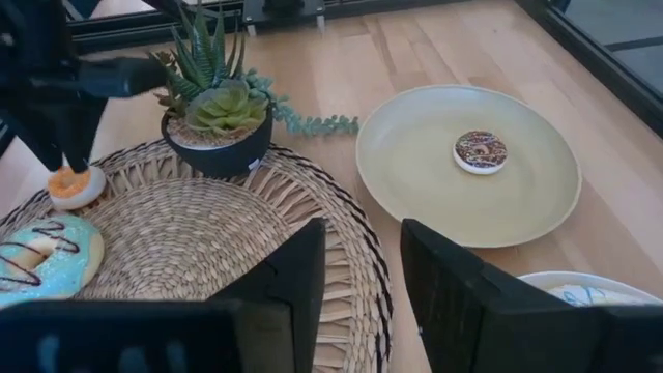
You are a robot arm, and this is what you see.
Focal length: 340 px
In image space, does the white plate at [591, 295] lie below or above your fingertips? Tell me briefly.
The white plate at [591, 295] appears below the fingertips in the image.
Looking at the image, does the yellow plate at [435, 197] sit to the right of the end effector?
yes
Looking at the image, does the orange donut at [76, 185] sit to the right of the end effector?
no
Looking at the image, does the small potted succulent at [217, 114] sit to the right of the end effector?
no
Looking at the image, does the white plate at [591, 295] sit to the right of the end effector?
yes
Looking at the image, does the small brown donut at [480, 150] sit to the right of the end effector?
yes
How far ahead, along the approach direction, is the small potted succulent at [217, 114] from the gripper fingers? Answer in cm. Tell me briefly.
The small potted succulent at [217, 114]: 18.9 cm.
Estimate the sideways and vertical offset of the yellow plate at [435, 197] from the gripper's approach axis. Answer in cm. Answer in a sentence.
Move the gripper 8.5 cm right and 6.2 cm down.
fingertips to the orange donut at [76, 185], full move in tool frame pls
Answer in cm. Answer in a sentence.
The fingertips will meet the orange donut at [76, 185] after a gripper-frame move of 25.3 cm left, 5.7 cm down and 20.1 cm forward.
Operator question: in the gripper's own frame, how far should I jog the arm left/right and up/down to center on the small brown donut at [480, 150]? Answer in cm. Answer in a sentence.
You'd move 13.2 cm right and 2.6 cm down.
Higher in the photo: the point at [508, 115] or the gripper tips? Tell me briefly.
The point at [508, 115] is higher in the photo.
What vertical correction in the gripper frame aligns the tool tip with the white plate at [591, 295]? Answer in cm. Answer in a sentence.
The TCP, moving up or down in the gripper's frame to center on the white plate at [591, 295], needs to go 8.8 cm down.
